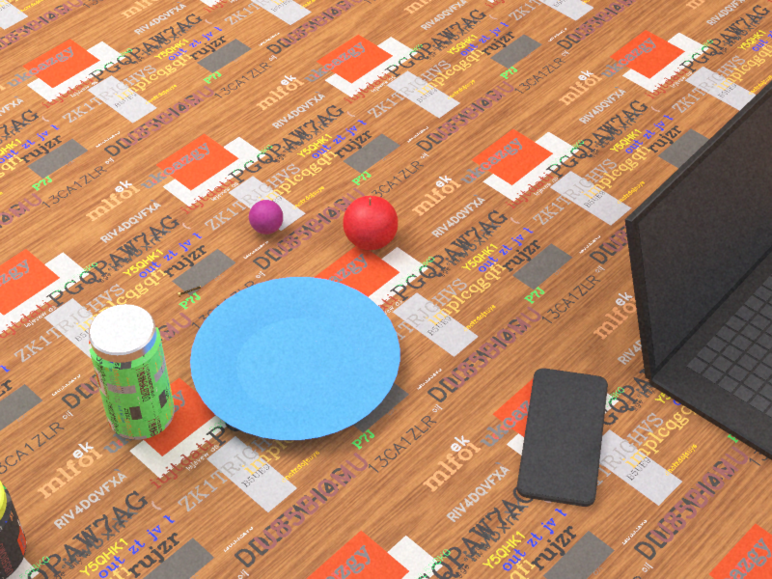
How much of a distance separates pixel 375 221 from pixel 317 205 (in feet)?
0.381

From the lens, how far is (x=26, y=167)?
1.702 metres

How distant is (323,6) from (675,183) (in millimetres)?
703

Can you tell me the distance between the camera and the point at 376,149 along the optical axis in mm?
1720

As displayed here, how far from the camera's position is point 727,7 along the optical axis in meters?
1.902

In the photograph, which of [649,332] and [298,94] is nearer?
[649,332]

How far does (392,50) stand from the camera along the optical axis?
184.6 cm

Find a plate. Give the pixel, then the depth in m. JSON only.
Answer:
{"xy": [294, 358], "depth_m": 1.498}

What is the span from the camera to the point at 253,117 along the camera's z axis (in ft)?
5.775

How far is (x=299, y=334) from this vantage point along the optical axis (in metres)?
1.520

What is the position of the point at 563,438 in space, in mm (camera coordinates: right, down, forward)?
(179, 151, 1421)

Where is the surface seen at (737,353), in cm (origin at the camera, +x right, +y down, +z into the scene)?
(37.2, 6.8, 148.7)

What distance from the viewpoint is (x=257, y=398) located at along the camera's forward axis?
1463 millimetres

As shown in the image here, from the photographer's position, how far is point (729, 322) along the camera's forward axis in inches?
59.65

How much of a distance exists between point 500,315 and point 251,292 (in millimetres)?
274

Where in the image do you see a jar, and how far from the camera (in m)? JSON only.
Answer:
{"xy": [131, 372], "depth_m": 1.346}

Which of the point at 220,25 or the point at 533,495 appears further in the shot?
the point at 220,25

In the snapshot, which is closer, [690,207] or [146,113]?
[690,207]

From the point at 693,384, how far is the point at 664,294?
0.105 meters
